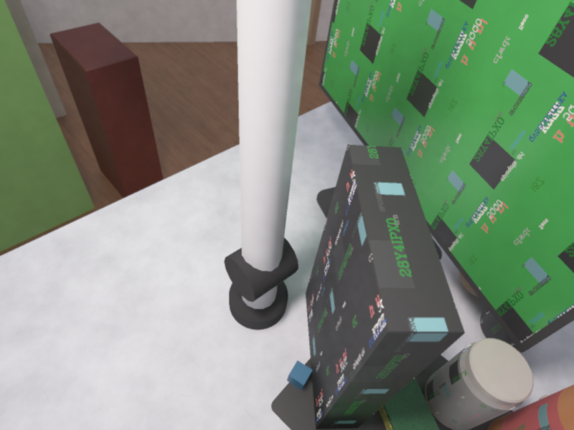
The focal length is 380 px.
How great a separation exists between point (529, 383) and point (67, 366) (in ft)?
1.88

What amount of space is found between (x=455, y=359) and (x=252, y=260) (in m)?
0.28

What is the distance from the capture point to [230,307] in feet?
1.89

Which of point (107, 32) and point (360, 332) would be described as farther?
point (107, 32)

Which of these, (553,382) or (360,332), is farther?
(553,382)

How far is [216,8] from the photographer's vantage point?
241.0 cm

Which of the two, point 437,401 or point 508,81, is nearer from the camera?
point 508,81

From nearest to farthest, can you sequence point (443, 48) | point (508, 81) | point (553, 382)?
point (508, 81)
point (443, 48)
point (553, 382)

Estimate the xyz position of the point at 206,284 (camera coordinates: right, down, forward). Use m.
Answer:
(-0.129, 0.112, 0.618)

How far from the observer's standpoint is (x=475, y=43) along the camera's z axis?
0.43 meters

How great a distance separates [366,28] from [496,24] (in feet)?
0.82

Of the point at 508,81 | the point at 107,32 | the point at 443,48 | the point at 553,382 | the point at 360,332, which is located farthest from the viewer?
the point at 107,32

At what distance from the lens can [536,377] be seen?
575 mm

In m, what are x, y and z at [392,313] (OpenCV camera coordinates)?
(0.074, 0.069, 0.270)

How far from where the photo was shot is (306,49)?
2.62 meters

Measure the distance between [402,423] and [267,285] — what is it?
246 millimetres

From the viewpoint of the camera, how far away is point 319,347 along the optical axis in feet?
1.61

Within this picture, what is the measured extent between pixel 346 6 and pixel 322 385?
595mm

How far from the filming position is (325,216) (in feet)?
2.40

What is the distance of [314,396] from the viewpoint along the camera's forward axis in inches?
20.21

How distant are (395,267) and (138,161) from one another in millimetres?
1382

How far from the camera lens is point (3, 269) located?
60.0 centimetres

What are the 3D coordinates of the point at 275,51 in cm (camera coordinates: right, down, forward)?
(-0.8, -11.6, 27.2)
